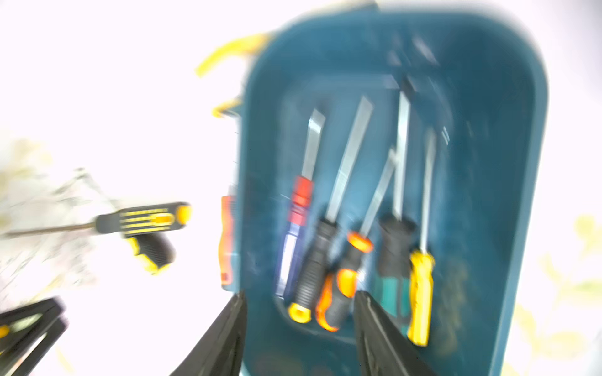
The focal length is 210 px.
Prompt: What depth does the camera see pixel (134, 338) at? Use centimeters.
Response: ~24.8 centimeters

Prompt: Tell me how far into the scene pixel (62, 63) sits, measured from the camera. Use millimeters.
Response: ~233 millimeters

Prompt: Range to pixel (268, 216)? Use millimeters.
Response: ~186 millimeters

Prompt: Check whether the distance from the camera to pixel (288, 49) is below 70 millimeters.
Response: no

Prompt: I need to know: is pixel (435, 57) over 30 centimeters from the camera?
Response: no

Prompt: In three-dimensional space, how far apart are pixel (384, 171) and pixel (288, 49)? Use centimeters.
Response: ~11.5 centimeters

